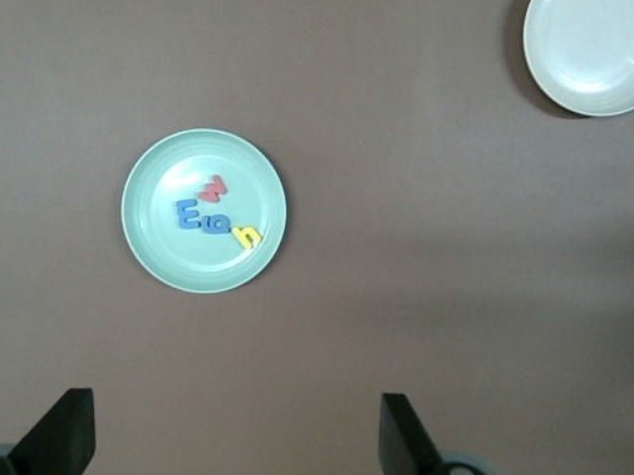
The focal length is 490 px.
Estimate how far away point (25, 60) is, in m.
0.594
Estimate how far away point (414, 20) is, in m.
0.598
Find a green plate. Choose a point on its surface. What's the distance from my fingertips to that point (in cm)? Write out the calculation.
Where the fingertips would meet: at (238, 417), depth ≈ 16.4 cm
Green plate: at (205, 207), depth ≈ 61.0 cm
Ahead = object depth − fingertip depth = 61.0 − 16.4 = 44.6 cm
Right of the fingertips ≈ -6.9 cm
Down from the fingertips ≈ -9.3 cm
Distance = √(ahead² + right² + down²) = √(44.6² + (-6.9)² + (-9.3)²) = 46.1 cm
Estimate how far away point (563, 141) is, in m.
0.616
